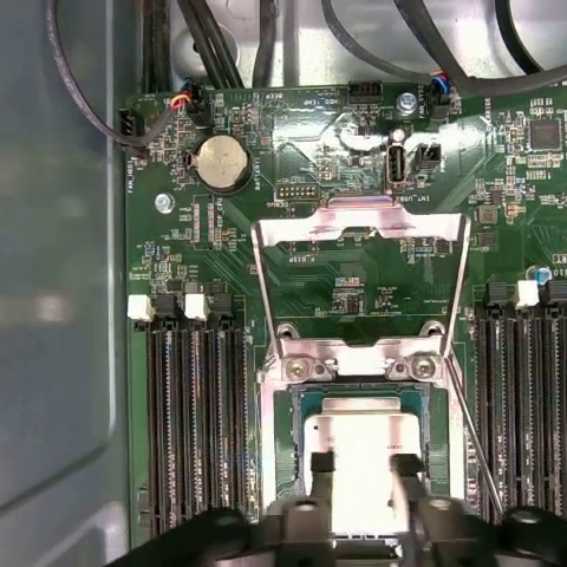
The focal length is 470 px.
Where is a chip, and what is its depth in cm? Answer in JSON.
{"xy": [543, 130], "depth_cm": 17.6}
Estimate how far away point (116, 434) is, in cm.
17.5
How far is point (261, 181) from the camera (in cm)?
18.0
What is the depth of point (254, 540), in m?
0.104
